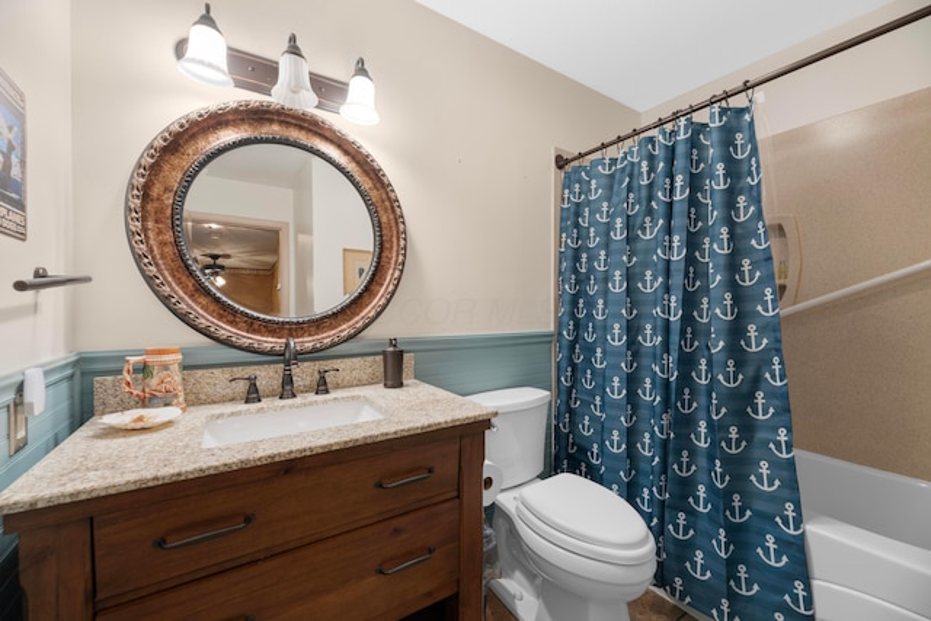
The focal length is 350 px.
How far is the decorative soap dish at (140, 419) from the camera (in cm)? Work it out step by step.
Opposite edges: (99, 422), (182, 413)
Actual size: about 21.7 cm
Apparent size = sqrt((182 - 99)^2 + (422 - 413)^2) = 83 px
Depth = focal length * actual size / apparent size = 350 * 21.7 / 83 = 91.5 cm
